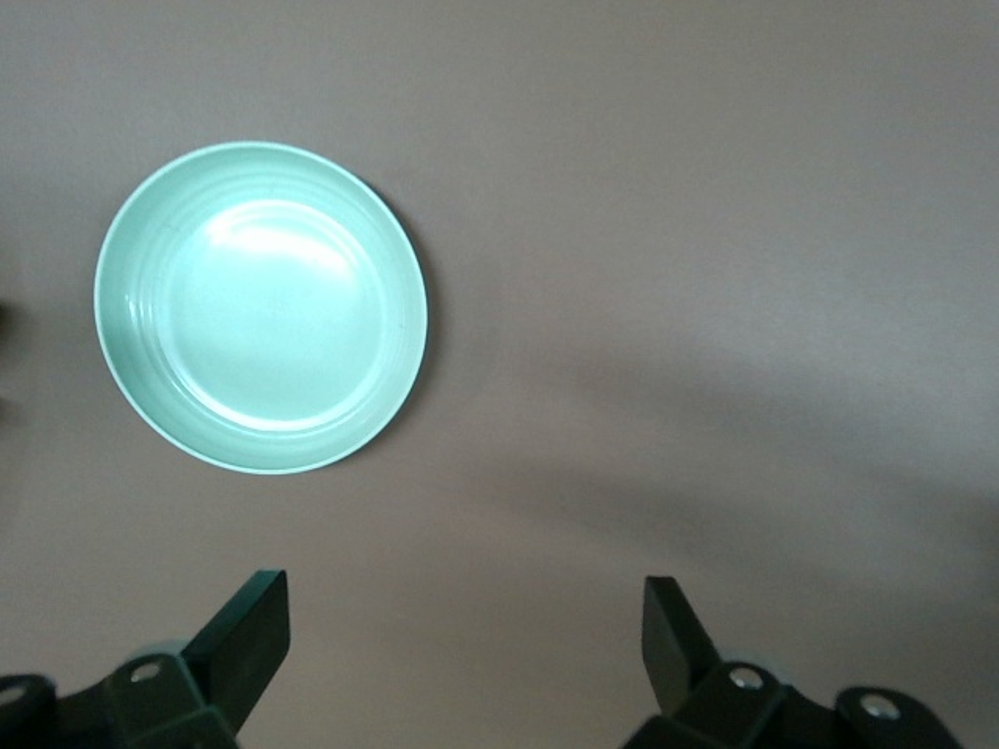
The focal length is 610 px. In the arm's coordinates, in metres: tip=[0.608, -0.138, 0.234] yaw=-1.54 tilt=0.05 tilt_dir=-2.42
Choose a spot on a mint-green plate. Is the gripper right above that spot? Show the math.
Mint-green plate: at (261, 295)
Going straight down, the gripper lands at: (477, 429)
Offset right in the picture: about -0.134 m
Offset up in the picture: about 0.089 m
Picture right, in the arm's axes = (cos(yaw), sin(yaw)) = (cos(-1.54), sin(-1.54)) = (0.031, -1.000)
Picture up, in the arm's axes = (-sin(yaw), cos(yaw)) = (1.000, 0.031)
Move = offset right * picture right + offset up * picture up = -0.134 * (0.031, -1.000) + 0.089 * (1.000, 0.031) = (0.085, 0.137) m
Goal = tip + move = (0.608, -0.138) + (0.085, 0.137) = (0.693, -0.001) m
Length of the move = sqrt(0.085^2 + 0.137^2) = 0.161 m
Lined up (within 0.02 m)? 0.161 >= 0.02, so no
